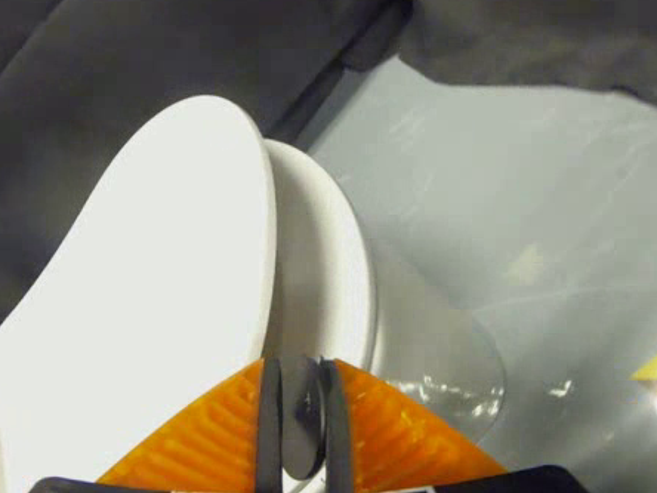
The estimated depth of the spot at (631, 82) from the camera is 52.3 cm.
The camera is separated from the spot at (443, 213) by 62.5 cm.
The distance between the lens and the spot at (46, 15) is 48.6 cm.
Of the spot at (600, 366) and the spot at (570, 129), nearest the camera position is the spot at (600, 366).
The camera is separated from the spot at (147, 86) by 63.7 cm.
